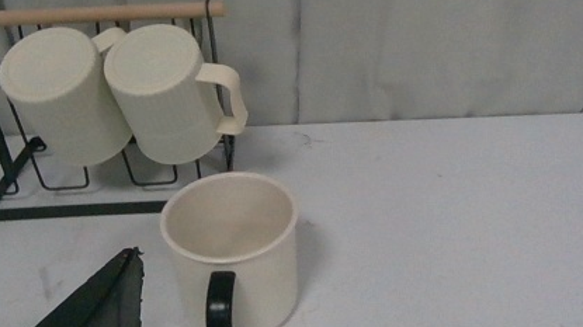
Compared with the fingertips, the rack near (200, 14) sits off to the side by 9.7 centimeters left.
The forward offset of the rack near (200, 14) from the gripper's fingertips along the tool axis is 38.5 centimeters.
Along where the gripper points, the separation between its tips and the cup near (228, 225) is 27.1 centimeters.
In this image, the cup near (228, 225) sits on the gripper's left.
